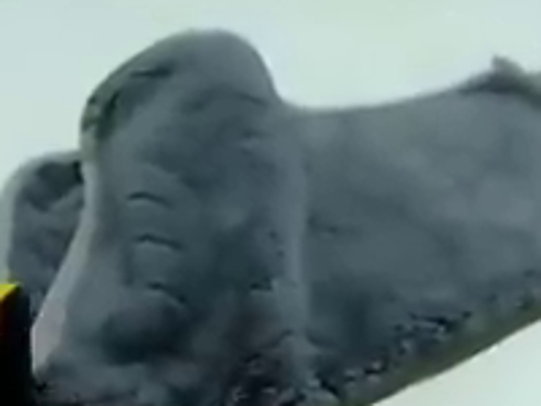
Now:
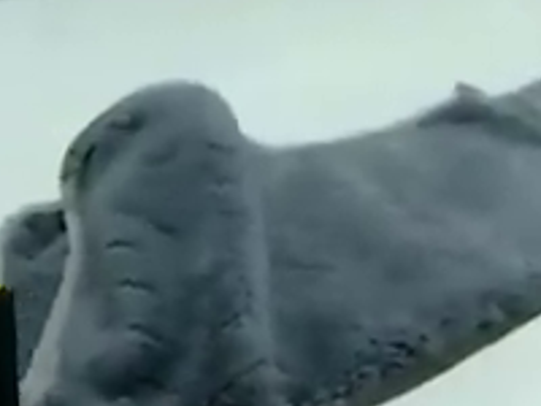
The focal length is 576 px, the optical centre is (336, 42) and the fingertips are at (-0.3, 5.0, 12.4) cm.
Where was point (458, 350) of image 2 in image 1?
[499, 329]
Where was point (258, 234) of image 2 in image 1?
[293, 191]
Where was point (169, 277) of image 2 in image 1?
[194, 234]
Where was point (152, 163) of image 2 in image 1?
[180, 112]
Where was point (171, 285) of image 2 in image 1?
[197, 242]
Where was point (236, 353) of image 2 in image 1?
[263, 321]
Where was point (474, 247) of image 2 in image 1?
[516, 223]
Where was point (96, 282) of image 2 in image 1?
[113, 237]
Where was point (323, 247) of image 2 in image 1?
[359, 213]
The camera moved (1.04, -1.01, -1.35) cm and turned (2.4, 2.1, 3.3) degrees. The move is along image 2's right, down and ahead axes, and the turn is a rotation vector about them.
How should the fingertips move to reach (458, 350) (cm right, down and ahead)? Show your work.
In image 1: (499, 329)
Lens distortion: too large to triangulate
Depth by eye ≈ 18.5 cm
Right of the camera ≈ 4.4 cm
Down from the camera ≈ 11.2 cm
Offset = (right, down, depth) - fingertips = (4.4, 11.2, 18.5) - (-0.3, 5.0, 12.4) = (4.7, 6.2, 6.1) cm
Would the fingertips close on that exact spot? no
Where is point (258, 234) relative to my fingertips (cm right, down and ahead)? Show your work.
In image 1: (293, 191)
Lens distortion: too large to triangulate
Depth by eye ≈ 21.4 cm
Right of the camera ≈ -3.1 cm
Down from the camera ≈ 7.4 cm
Offset = (right, down, depth) - fingertips = (-3.1, 7.4, 21.4) - (-0.3, 5.0, 12.4) = (-2.8, 2.4, 9.0) cm
Would the fingertips close on that exact spot? no
